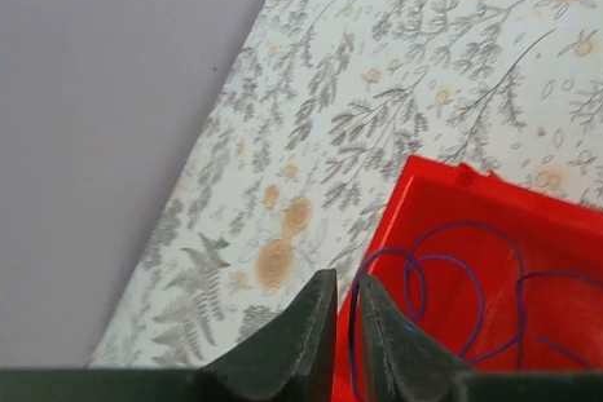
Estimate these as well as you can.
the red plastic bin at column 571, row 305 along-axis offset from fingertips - 49 millimeters
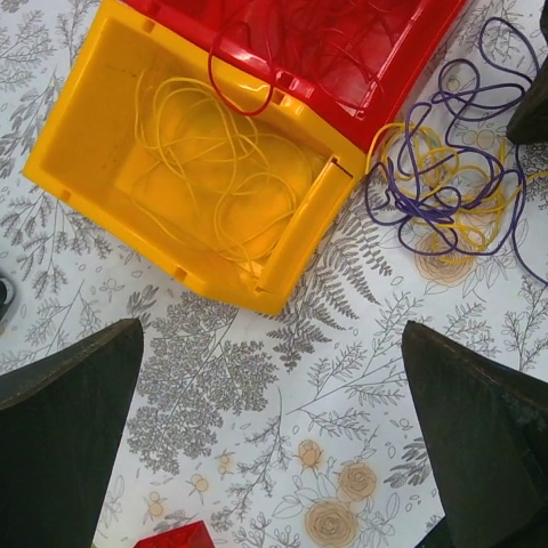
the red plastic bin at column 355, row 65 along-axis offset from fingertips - 224 millimeters
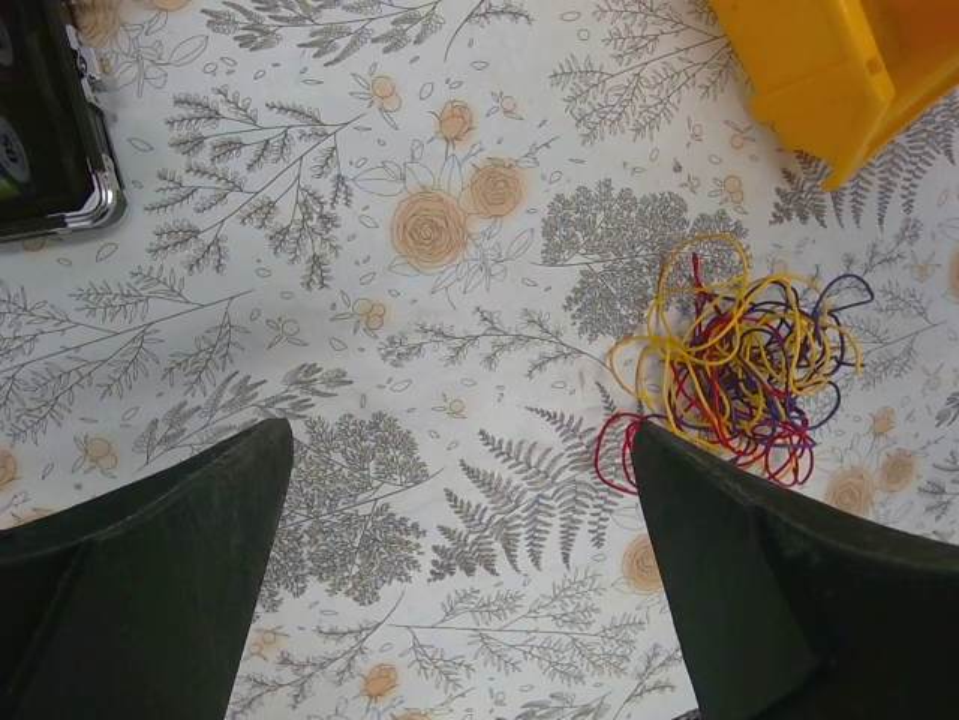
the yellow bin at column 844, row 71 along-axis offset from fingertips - 193 millimeters
